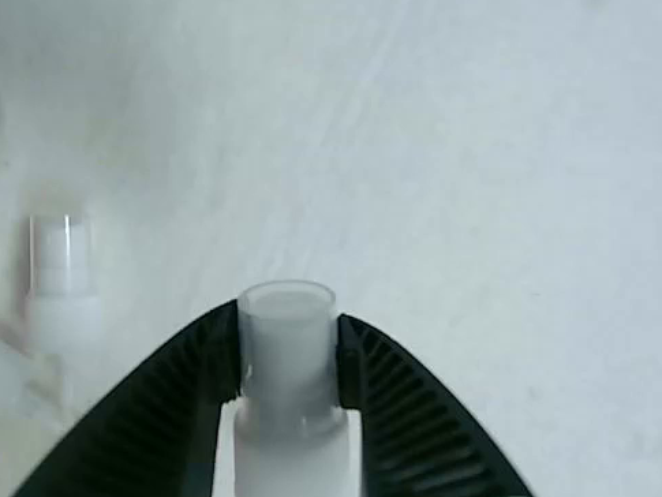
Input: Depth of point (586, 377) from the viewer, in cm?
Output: Approx. 25.0 cm
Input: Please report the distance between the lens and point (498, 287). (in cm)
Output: Approx. 23.7 cm
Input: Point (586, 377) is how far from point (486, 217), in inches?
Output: Approx. 3.0 in
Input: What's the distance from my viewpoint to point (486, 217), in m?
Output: Approx. 0.233 m
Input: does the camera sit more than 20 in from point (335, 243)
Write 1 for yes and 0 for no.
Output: 0
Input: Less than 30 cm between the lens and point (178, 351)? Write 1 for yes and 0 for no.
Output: 1
